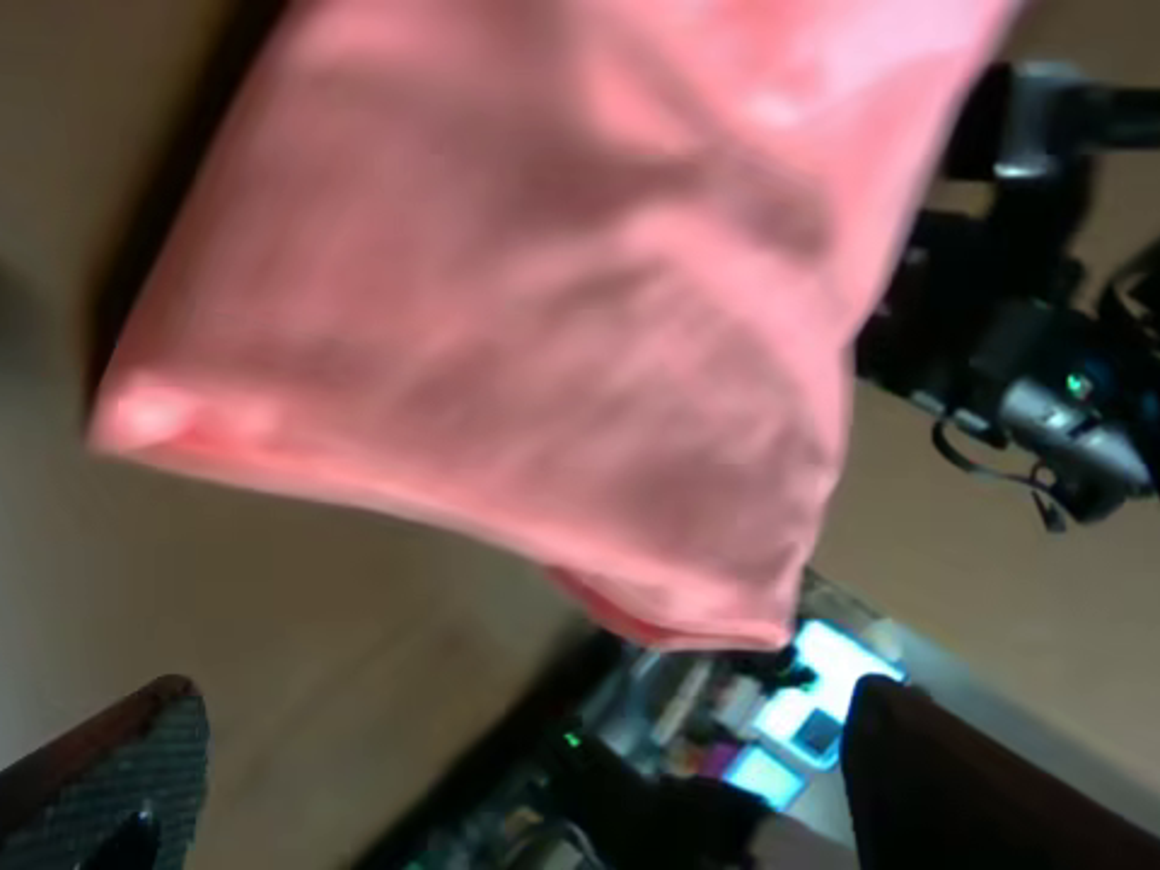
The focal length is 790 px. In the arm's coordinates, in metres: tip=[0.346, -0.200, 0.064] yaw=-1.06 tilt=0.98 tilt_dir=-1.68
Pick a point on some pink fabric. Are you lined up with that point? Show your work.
Pink fabric: pixel (523, 267)
Going straight down, the gripper lands at: (230, 481)
Offset right in the image ~ 0.045 m
Offset up in the image ~ 0.019 m
Image right, in the arm's axes = (cos(yaw), sin(yaw)) = (cos(-1.06), sin(-1.06)) = (0.489, -0.872)
Image up, in the arm's axes = (-sin(yaw), cos(yaw)) = (0.872, 0.489)
Move = offset right * image right + offset up * image up = 0.045 * (0.489, -0.872) + 0.019 * (0.872, 0.489) = (0.039, -0.030) m
New position = tip + move = (0.346, -0.200) + (0.039, -0.030) = (0.385, -0.230) m
Length of the move = sqrt(0.039**2 + (-0.030)**2) = 0.049 m
Lined up (within 0.02 m)? 0.049 >= 0.02, so no
